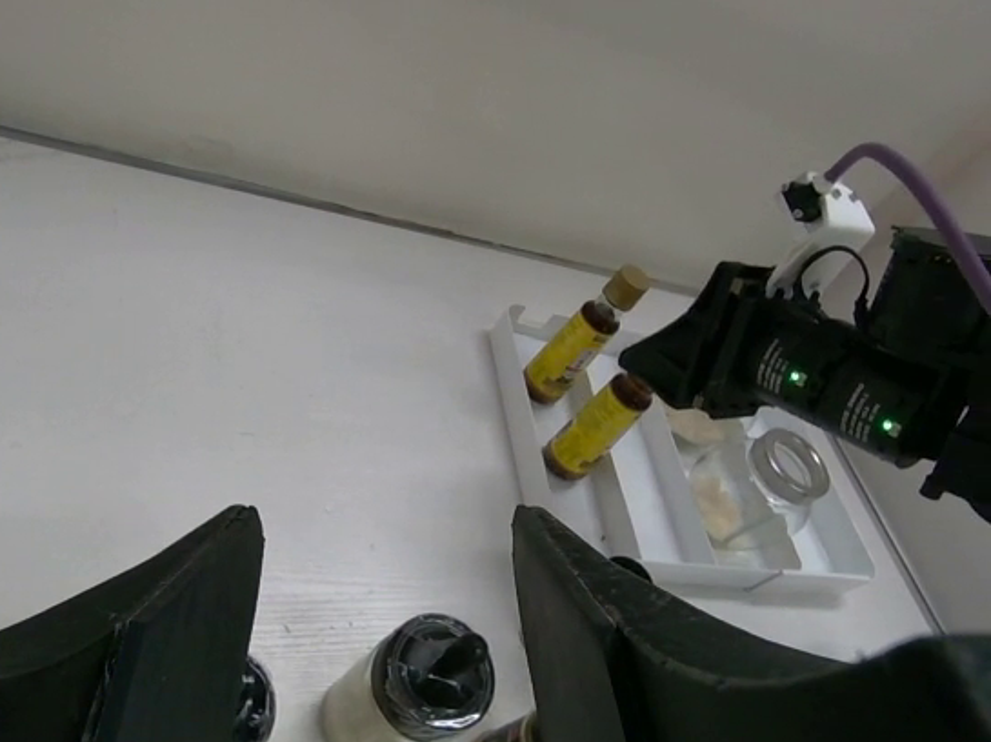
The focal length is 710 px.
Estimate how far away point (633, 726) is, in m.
0.069
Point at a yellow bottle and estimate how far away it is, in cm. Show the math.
Position in the image: (584, 335)
Edges: (531, 396), (643, 271)
Size in the image = √((643 - 531)² + (396 - 271)²) = 168 px
Actual size ≈ 15.2 cm
Depth = focal length × actual size / size in the image = 710 × 15.2 / 168 = 64.2 cm
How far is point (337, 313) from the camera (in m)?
0.629
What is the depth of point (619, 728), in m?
0.073
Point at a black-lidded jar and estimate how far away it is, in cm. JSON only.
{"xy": [419, 690], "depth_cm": 35.4}
